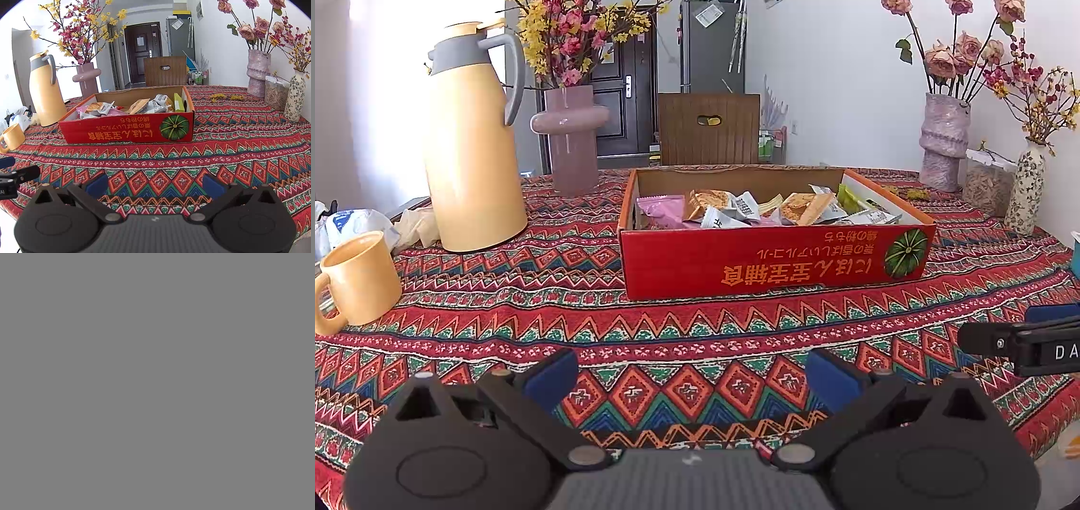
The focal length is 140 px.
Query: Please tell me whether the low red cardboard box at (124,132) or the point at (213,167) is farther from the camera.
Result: the low red cardboard box at (124,132)
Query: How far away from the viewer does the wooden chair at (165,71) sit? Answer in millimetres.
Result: 1201 millimeters
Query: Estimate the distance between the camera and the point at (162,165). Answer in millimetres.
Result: 249 millimeters
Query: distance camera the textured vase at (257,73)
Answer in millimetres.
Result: 498 millimeters
